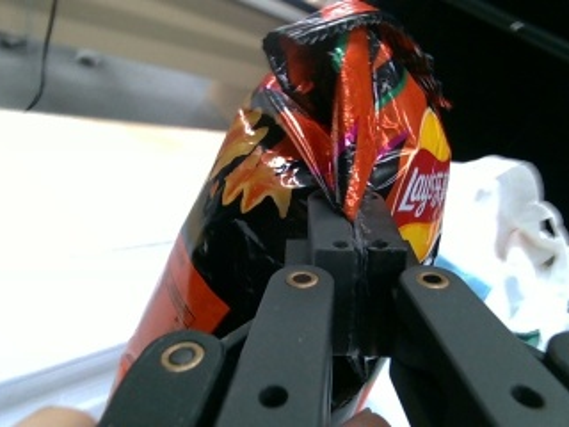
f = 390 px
Operator: Which of these two is further from the camera: the spot at (54, 41), the spot at (80, 88)?
Robot: spot at (80, 88)
Operator: What's the z-distance of the spot at (11, 93) from the camera, in m? Leave out the unit.
Robot: 1.42
Operator: Which one is farther, camera-wise: the spot at (123, 50) or the spot at (77, 258)?
Robot: spot at (123, 50)
Operator: Could you work out the distance between the spot at (137, 178) and the spot at (80, 88), in m? Leave out the unit.
Robot: 1.79
Operator: What's the z-distance of the spot at (137, 178) from the camera, in m? Leave out the unit.
Robot: 0.36
Operator: What depth would a depth sensor at the camera report for the spot at (196, 22), in m? Leave out the unit.
Robot: 1.51
